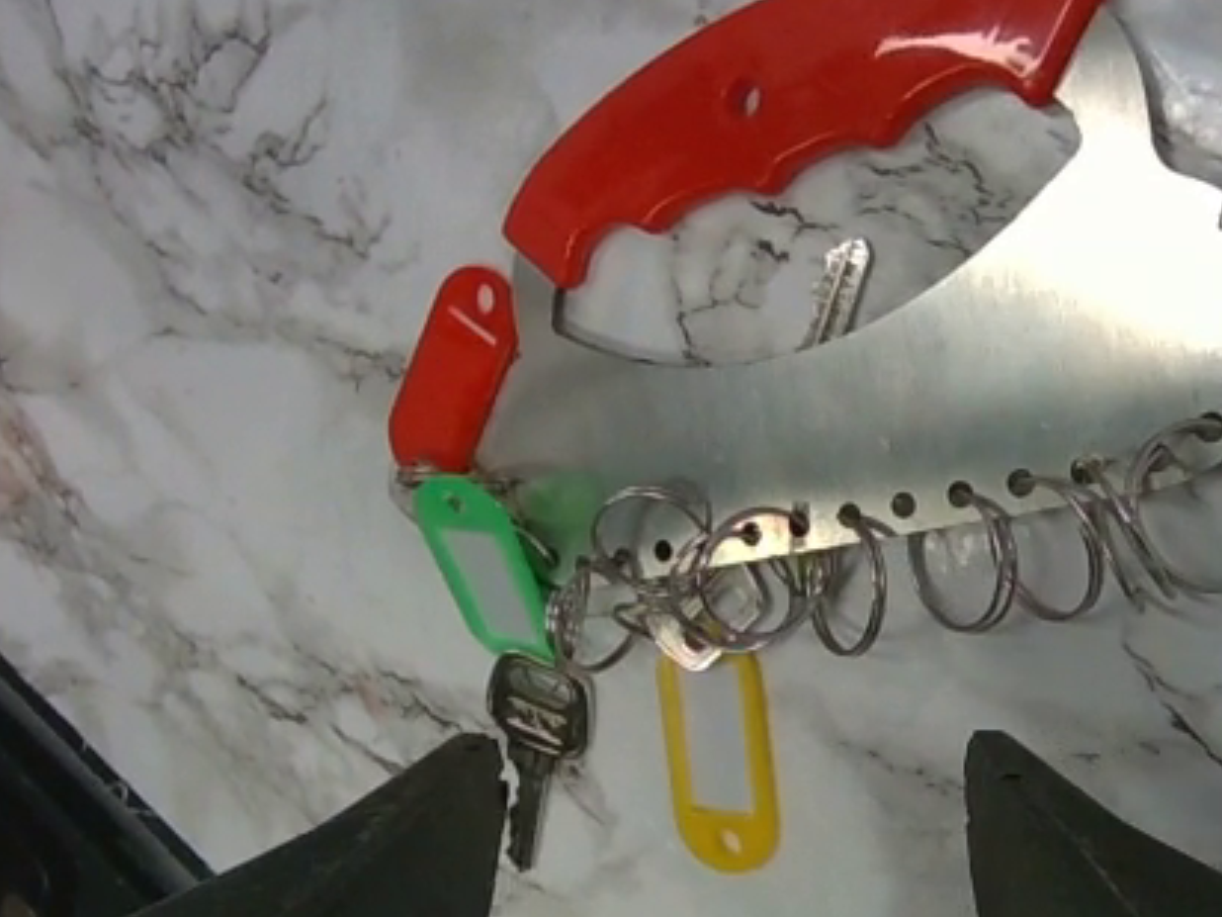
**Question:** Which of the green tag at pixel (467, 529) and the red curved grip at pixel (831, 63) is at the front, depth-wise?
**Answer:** The red curved grip

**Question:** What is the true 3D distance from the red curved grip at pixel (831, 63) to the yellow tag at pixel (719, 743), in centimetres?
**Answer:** 12.1 centimetres

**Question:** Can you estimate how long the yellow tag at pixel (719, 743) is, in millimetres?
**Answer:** 40 millimetres

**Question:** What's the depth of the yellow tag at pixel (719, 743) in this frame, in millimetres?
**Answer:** 224 millimetres

